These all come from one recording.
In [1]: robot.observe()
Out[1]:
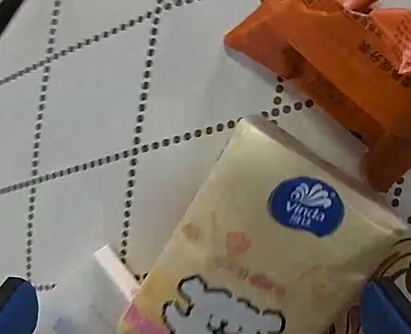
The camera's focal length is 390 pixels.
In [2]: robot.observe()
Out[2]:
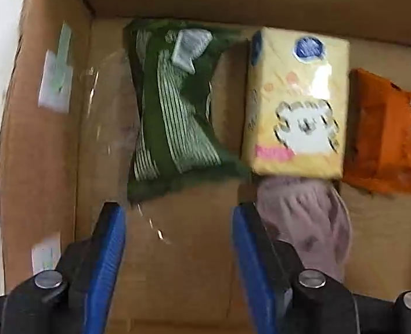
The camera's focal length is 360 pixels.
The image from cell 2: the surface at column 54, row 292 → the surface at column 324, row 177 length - 7.3 inches
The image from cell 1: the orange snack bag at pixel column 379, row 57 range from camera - 3.8 inches
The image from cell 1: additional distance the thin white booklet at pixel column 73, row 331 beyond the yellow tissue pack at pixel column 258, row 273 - 2.4 inches
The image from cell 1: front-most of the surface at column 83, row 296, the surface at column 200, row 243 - the surface at column 200, row 243
